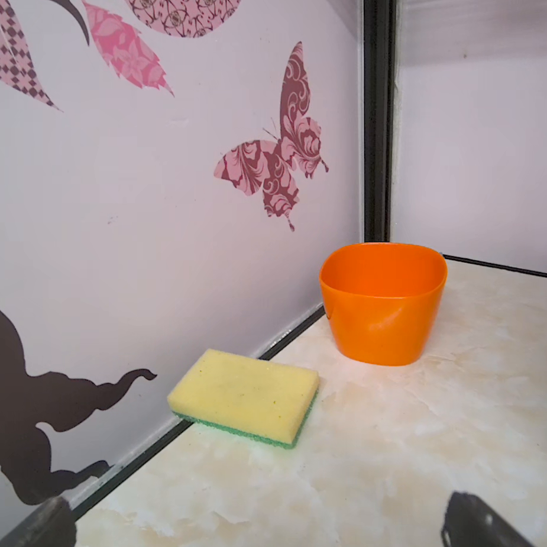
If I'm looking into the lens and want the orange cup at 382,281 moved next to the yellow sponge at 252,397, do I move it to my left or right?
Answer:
right
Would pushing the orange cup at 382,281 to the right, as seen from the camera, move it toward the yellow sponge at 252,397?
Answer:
no
